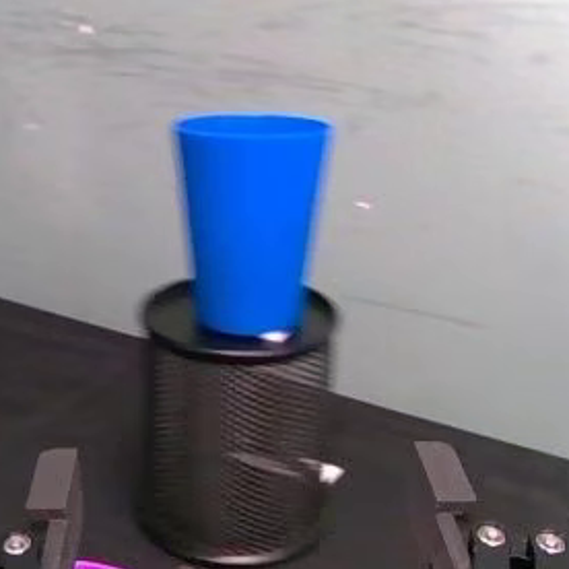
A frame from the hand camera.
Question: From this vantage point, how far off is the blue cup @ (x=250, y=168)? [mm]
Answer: Roughly 301 mm.

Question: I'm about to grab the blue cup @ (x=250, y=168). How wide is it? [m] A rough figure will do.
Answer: Roughly 0.05 m.

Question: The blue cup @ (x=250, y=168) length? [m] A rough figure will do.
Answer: Roughly 0.10 m.

